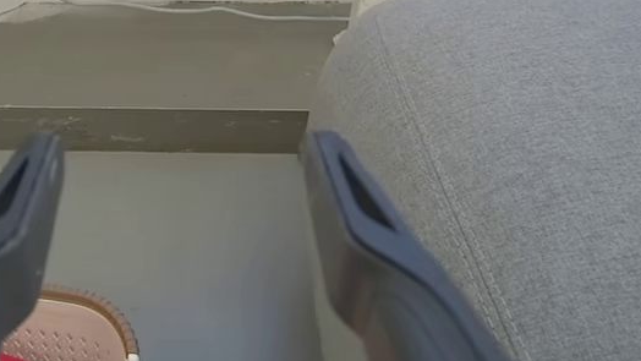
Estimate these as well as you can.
1. How far would I have to move to get from the spot at (7, 231) to the spot at (18, 285) in a straight line (centimetres)?
Roughly 0.8 cm.
2. Length of the straight line joining the spot at (143, 42) and the spot at (500, 50) (centimetres)?
~62.0 cm
3. Give an estimate of the distance between the spot at (480, 260) and the spot at (308, 311). Use centimetres.
Roughly 36.2 cm in a straight line.
4. From where the camera stands, is the spot at (18, 285) or the spot at (308, 311) closer?
The spot at (18, 285) is closer.
5. Can you tell if the spot at (143, 42) is closer to the camera than the spot at (111, 213)?
nope
6. Tell me the distance from the viewpoint to the spot at (500, 50). Use centimetres.
Maybe 40.8 cm.
7. Is the spot at (7, 231) farther from the camera than the spot at (480, 260), or is it the other way around?
I'd go with the spot at (480, 260).
